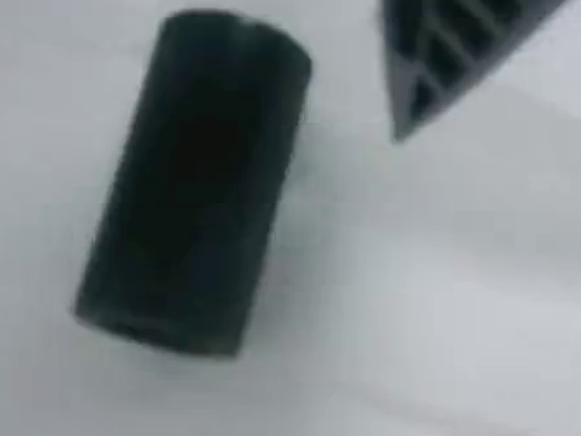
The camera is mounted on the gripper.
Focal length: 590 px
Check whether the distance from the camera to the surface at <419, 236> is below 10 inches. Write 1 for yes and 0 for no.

1

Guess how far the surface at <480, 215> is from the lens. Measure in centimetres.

Measured from the camera, the surface at <480, 215> is 14.7 centimetres away.

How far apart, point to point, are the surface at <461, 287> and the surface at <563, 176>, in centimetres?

Measured in 3D, the distance from the surface at <461, 287> to the surface at <563, 176> is 3.5 centimetres.

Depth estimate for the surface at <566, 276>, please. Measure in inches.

Seen from the camera, the surface at <566, 276> lies at a depth of 5.9 inches.

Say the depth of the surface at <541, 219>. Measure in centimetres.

Looking through the camera, the surface at <541, 219> is about 14.6 centimetres away.

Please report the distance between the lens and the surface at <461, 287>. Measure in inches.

In this image, the depth of the surface at <461, 287> is roughly 5.9 inches.

